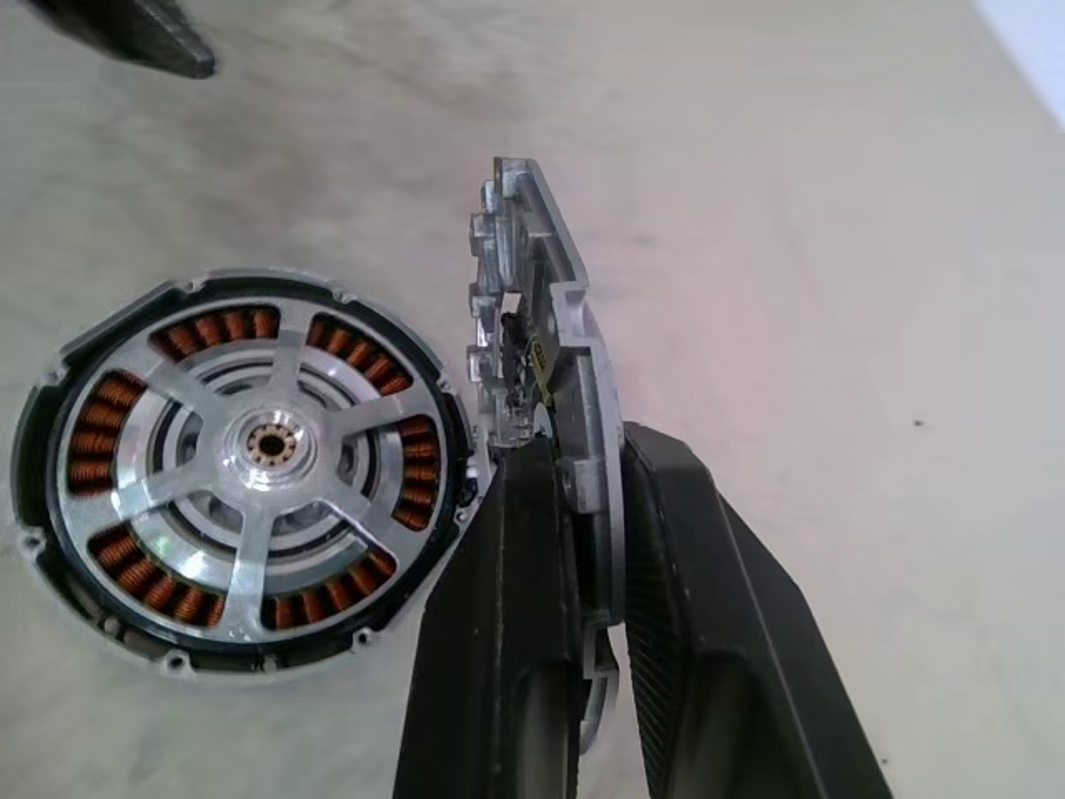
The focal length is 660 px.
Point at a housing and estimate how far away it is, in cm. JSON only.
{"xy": [252, 490], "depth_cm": 15.0}
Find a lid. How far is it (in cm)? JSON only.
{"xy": [541, 357], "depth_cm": 9.8}
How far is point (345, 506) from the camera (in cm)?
15.6
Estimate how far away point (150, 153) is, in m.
0.202
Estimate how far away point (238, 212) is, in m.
0.207
